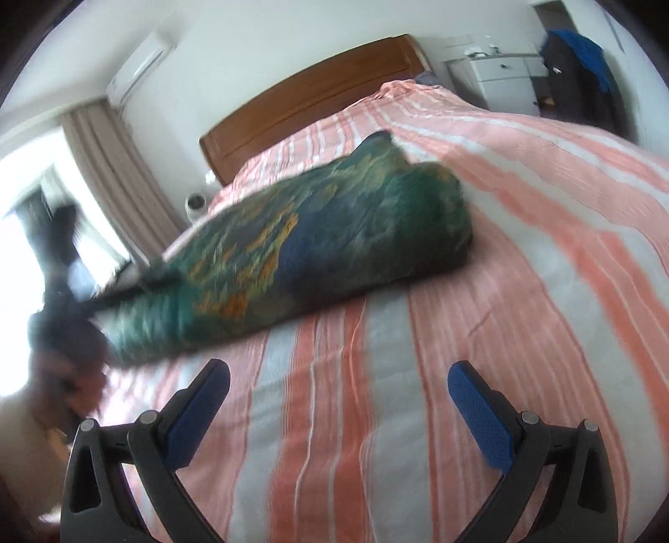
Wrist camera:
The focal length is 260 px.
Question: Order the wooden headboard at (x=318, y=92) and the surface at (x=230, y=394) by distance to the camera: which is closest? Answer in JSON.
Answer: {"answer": "surface at (x=230, y=394)"}

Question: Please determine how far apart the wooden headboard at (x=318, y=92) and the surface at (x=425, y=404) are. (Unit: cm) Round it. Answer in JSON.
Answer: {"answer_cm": 182}

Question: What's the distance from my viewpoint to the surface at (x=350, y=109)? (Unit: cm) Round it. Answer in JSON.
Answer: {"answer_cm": 128}

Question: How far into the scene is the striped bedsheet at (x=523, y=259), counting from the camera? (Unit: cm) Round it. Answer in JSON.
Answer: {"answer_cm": 12}

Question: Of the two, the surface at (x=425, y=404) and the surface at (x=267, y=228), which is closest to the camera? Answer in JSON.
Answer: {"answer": "surface at (x=425, y=404)"}

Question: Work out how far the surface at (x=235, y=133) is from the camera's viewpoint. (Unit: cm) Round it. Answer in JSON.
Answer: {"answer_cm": 156}

